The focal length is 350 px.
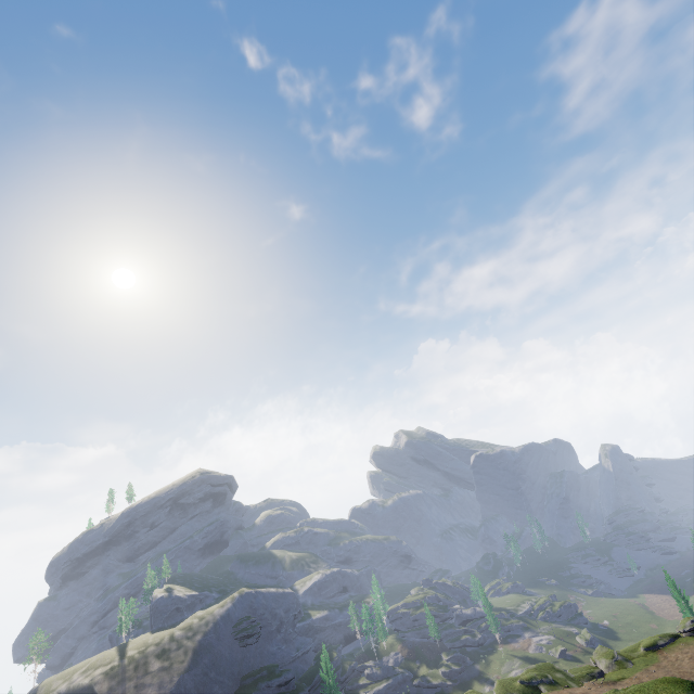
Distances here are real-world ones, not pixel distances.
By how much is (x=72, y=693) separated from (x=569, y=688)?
96.0 m

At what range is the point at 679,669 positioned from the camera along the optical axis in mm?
44188

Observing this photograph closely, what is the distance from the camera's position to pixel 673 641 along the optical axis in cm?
4994

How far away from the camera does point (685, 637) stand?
50.2m

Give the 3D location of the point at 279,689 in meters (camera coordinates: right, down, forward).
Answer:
(-15.22, 76.84, 77.94)

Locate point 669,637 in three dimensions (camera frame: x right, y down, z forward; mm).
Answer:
(46920, 42189, 50469)

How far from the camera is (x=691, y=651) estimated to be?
154ft

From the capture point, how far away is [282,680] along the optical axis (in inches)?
3076

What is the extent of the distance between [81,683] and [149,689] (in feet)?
49.3

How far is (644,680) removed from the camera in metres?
43.6

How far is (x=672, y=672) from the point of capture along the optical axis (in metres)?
43.8

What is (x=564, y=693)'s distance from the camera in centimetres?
4222

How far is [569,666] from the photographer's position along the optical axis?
7894cm

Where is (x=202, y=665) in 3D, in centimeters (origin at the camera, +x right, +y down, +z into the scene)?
(-3309, 7274, 7931)
